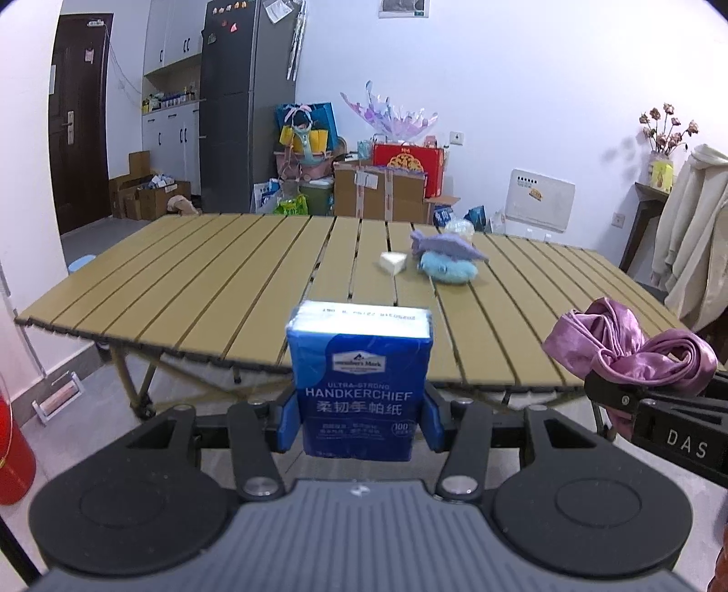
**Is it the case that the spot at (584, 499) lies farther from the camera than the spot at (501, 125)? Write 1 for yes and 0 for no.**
0

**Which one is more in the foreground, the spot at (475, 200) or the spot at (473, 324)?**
The spot at (473, 324)

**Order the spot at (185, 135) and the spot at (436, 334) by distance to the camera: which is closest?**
The spot at (436, 334)

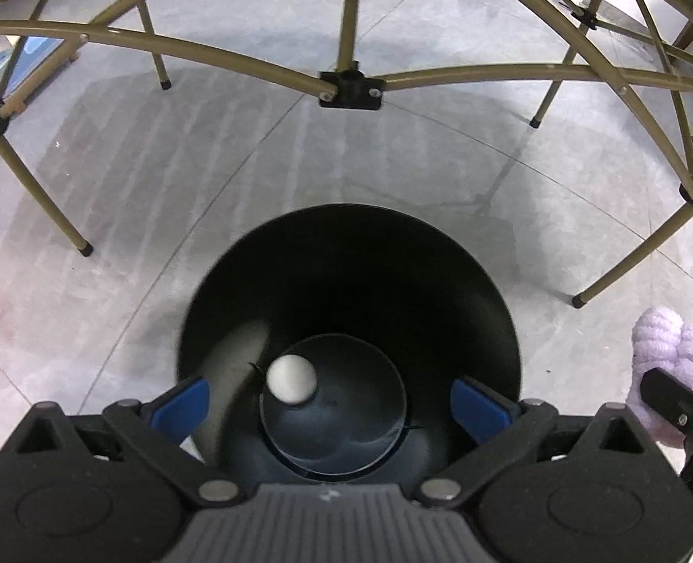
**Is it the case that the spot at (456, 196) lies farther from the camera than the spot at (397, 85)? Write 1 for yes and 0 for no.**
1

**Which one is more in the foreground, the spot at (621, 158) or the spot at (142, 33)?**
The spot at (142, 33)

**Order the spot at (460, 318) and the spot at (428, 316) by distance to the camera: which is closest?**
The spot at (460, 318)

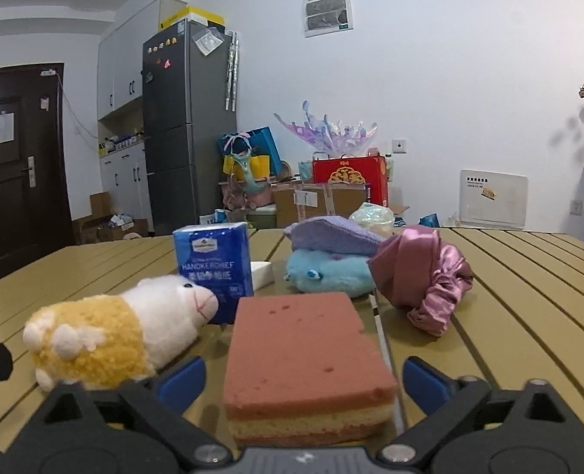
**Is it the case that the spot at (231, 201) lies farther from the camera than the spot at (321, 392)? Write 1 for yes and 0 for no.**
1

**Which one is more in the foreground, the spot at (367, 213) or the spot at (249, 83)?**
The spot at (367, 213)

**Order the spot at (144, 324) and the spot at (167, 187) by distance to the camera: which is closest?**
The spot at (144, 324)

